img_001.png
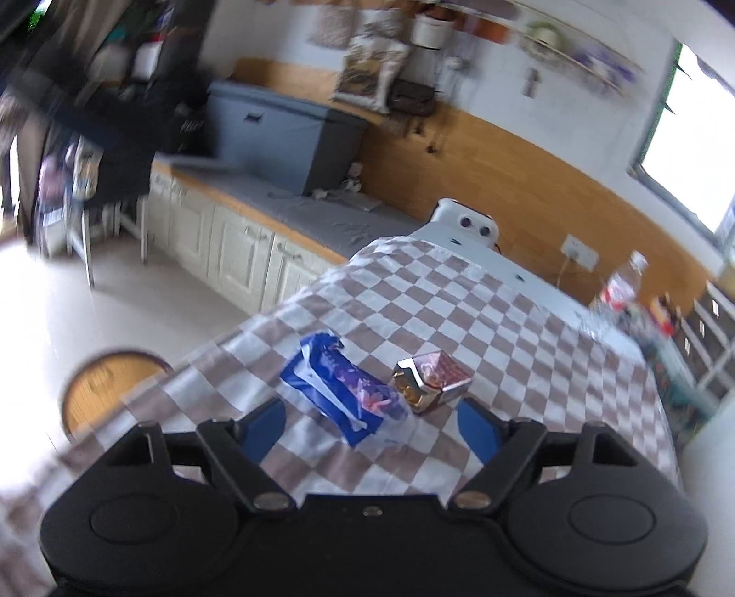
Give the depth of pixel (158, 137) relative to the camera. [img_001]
About 1.160 m.
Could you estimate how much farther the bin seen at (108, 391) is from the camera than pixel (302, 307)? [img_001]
About 0.111 m.
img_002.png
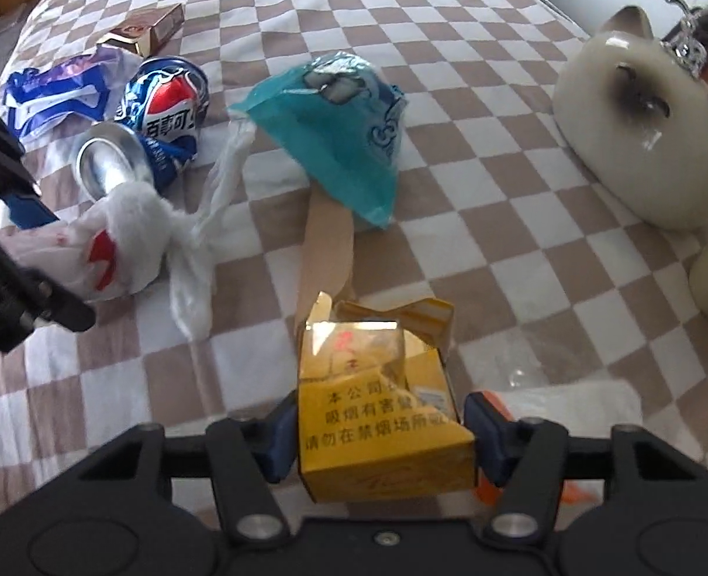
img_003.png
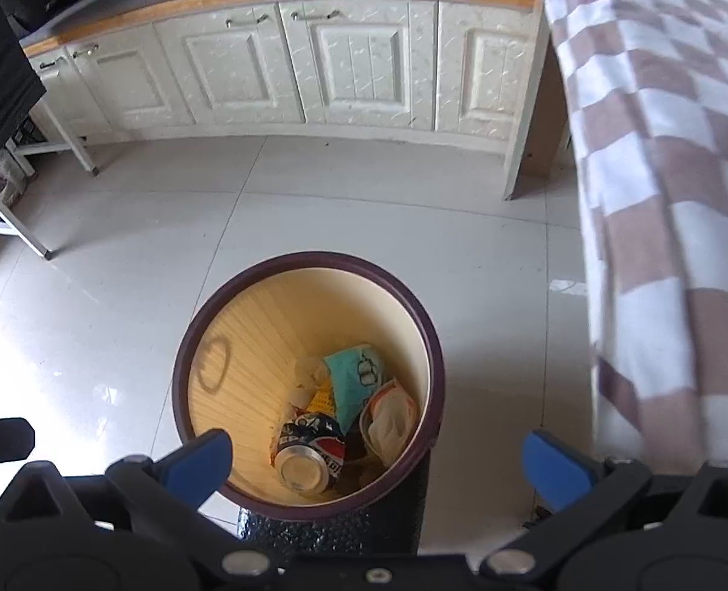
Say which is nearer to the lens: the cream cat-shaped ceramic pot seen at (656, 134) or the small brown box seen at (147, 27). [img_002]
The cream cat-shaped ceramic pot.
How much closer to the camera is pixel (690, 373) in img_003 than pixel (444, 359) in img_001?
0.270 m.
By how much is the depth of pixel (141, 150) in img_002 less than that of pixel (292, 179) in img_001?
1.052 m.
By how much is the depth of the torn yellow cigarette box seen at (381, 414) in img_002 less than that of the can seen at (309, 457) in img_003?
0.368 m.
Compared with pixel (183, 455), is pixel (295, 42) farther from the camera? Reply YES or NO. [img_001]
YES.
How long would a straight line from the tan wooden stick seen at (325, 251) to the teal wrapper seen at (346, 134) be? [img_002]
About 0.063 m.
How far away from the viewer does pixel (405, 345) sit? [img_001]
About 0.418 m.
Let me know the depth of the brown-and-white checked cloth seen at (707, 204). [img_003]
About 0.143 m.
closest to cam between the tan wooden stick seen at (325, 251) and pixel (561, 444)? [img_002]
Pixel (561, 444).
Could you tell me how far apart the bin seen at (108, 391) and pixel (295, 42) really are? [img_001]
About 1.783 m.
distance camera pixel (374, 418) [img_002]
About 0.112 m.
